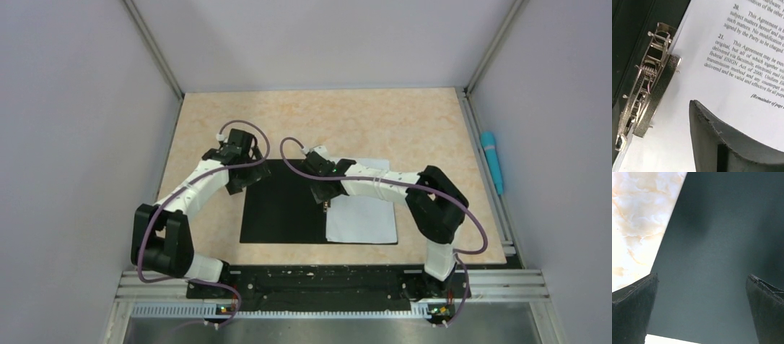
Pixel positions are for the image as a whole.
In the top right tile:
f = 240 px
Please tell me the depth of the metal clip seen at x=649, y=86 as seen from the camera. 16.9 centimetres.
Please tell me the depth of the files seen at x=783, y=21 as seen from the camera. 17.7 centimetres.
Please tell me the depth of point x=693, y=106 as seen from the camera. 13.5 centimetres.
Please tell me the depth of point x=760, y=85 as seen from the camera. 19.3 centimetres.
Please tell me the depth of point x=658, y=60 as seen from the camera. 16.3 centimetres.
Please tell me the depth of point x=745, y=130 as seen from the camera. 20.7 centimetres.
